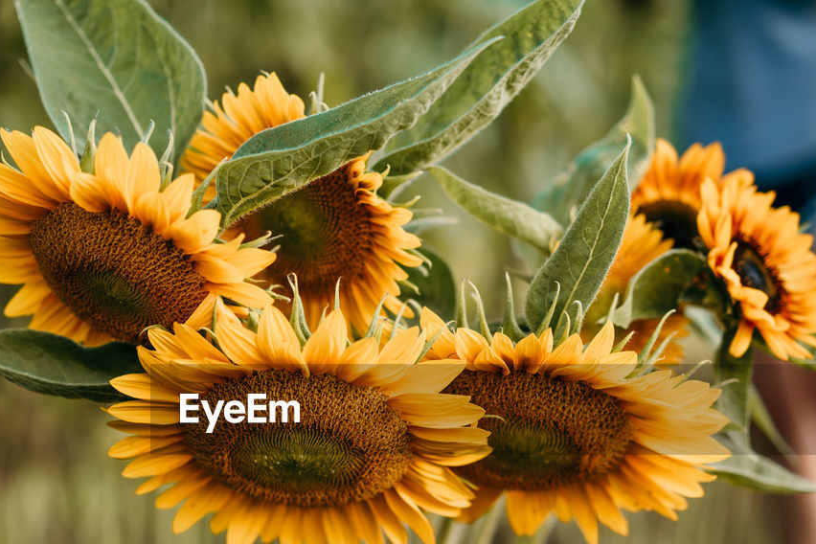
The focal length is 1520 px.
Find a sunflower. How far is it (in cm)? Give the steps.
Pixel: (304, 458)
Endpoints: (109, 410), (484, 454)
Span in pixels = √((484 - 109)² + (454 - 410)²) = 378 px
Real span ≈ 18.8 cm
Depth = focal length · real span / span in pixels = 1520 · 18.8 / 378 = 75.6 cm
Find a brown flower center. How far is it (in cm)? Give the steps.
Pixel: (307, 446)
Endpoints: (185, 437), (408, 446)
Span in pixels = √((408 - 185)² + (446 - 437)²) = 223 px
Real span ≈ 11.1 cm
Depth = focal length · real span / span in pixels = 1520 · 11.1 / 223 = 75.7 cm
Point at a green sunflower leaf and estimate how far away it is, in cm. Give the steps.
Pixel: (328, 140)
Endpoints: (215, 199), (495, 42)
Span in pixels = √((495 - 215)² + (199 - 42)²) = 321 px
Real span ≈ 15.4 cm
Depth = focal length · real span / span in pixels = 1520 · 15.4 / 321 = 72.9 cm
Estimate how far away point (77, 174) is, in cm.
72.7
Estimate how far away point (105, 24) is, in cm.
85.9
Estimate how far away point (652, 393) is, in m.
0.751
